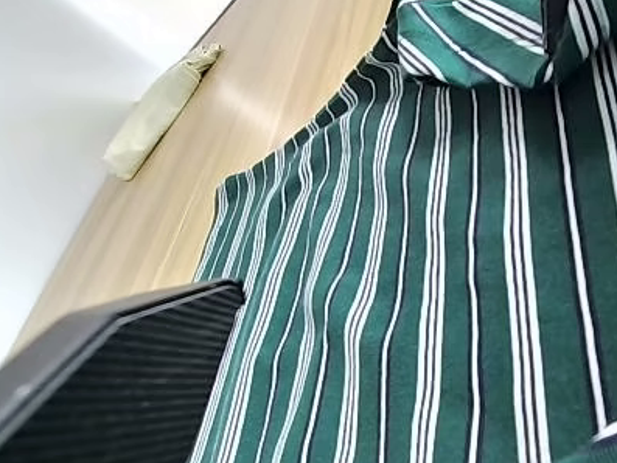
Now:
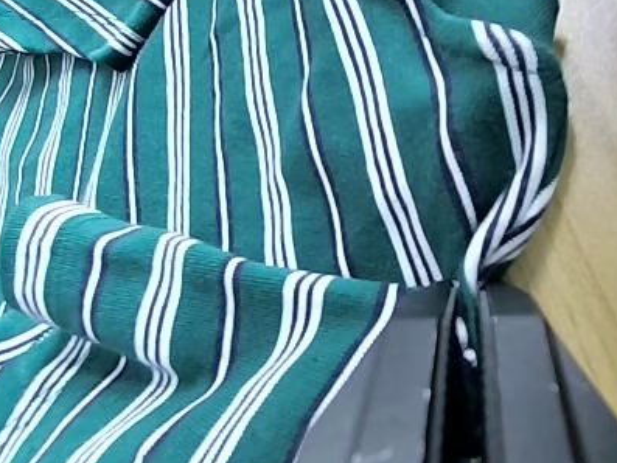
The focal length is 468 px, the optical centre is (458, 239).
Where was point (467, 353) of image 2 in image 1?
moved
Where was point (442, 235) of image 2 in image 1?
moved
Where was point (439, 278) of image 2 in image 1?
moved
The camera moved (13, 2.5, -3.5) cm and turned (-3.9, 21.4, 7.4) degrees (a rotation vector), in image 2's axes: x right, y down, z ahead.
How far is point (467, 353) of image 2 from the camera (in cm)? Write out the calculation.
In image 1: it moved, so can't triangulate
Depth by eye ~ 8.7 cm
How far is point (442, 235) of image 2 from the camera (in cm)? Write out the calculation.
In image 1: it moved, so can't triangulate
Depth by eye ~ 10.3 cm
